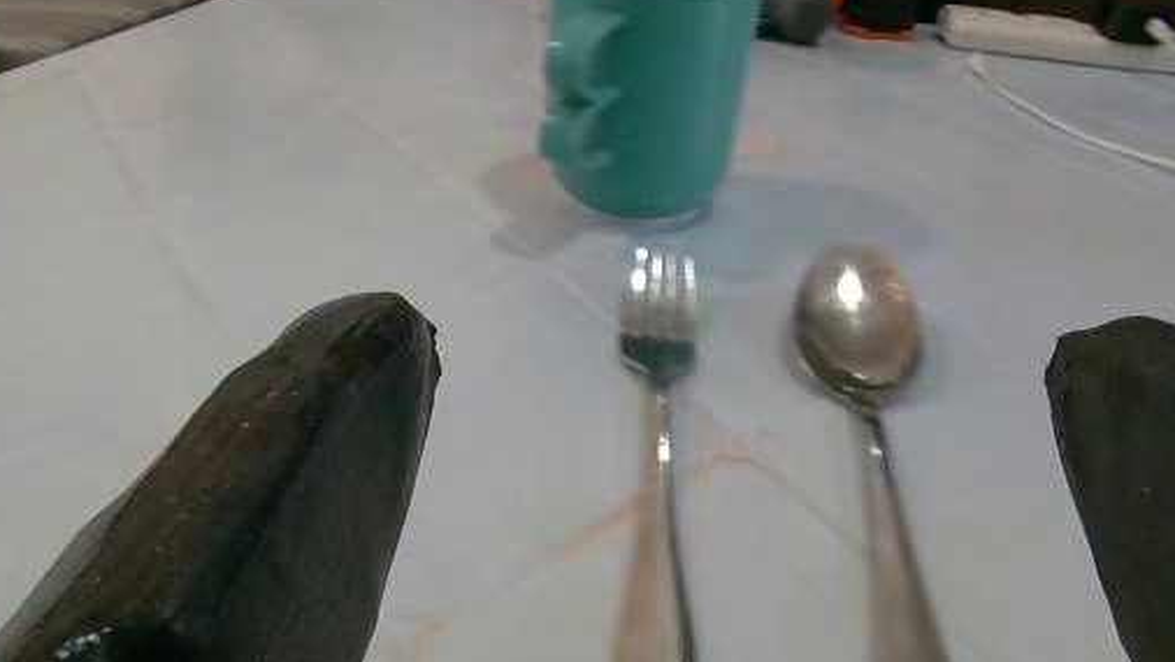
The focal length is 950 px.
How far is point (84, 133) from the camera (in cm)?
40.5
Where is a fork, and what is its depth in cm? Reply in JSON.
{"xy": [656, 303], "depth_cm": 30.3}
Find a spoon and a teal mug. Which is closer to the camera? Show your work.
Spoon: pixel (858, 331), depth ≈ 27.8 cm
Teal mug: pixel (651, 29), depth ≈ 32.1 cm
Depths: 27.8 < 32.1
Closer: spoon
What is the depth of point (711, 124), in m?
0.348
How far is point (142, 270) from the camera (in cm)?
30.4
